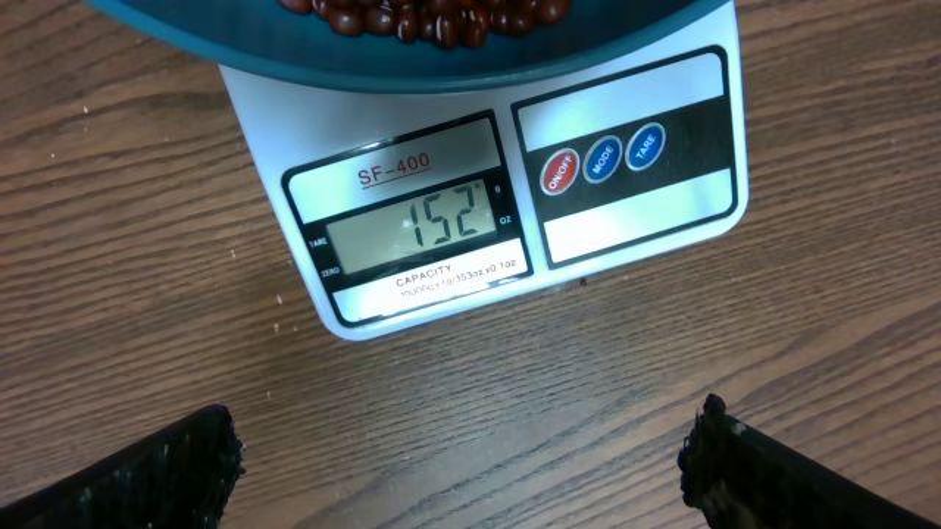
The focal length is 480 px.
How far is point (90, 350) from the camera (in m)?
0.17
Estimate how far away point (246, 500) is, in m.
0.19
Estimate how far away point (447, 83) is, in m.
0.07
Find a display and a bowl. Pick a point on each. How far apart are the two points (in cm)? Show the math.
Display: at (446, 218), depth ≈ 15.5 cm
Bowl: at (299, 58), depth ≈ 7.2 cm
Difference in the image plane ≈ 2.4 cm
Depth difference = 15.5 - 7.2 = 8.3 cm
Distance = √(difference in the image plane² + depth difference²) = √(2.4² + 8.3²) = 8.6 cm
